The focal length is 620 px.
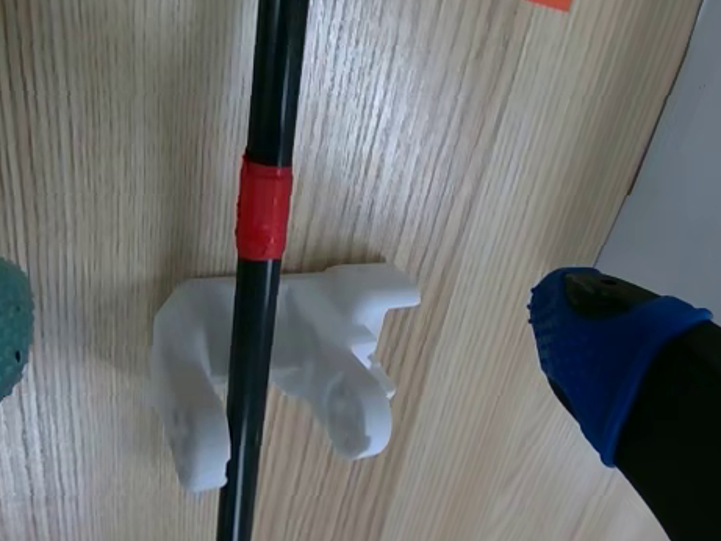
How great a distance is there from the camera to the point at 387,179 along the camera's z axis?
20.1cm

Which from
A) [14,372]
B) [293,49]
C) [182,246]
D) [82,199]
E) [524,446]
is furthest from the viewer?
[524,446]

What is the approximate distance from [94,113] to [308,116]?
0.192 ft

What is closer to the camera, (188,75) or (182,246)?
(188,75)

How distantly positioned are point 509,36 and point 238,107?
0.295ft

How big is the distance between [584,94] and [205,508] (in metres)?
0.213

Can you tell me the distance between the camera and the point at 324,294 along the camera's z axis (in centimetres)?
19.4

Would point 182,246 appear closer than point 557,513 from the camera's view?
Yes

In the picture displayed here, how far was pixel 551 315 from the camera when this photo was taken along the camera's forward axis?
0.331 ft

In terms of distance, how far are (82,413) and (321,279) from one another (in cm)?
8.8

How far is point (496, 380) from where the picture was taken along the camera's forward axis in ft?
0.934

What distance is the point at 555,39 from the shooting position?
0.204 metres

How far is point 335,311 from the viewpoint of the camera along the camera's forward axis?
19.1 centimetres

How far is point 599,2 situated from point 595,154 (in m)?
0.057

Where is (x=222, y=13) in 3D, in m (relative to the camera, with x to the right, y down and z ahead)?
(-0.035, -0.065, 0.153)

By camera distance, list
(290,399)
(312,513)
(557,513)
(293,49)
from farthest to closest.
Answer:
(557,513), (312,513), (290,399), (293,49)

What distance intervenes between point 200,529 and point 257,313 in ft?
0.429

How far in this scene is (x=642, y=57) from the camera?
0.736 feet

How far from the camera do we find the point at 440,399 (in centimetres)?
27.4

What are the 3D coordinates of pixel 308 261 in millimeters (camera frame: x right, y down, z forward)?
(-17, -3, 204)

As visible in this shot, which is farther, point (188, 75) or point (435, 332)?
point (435, 332)

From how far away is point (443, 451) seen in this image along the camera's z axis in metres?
0.294

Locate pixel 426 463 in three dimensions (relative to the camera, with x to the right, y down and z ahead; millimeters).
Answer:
(31, 92, 294)
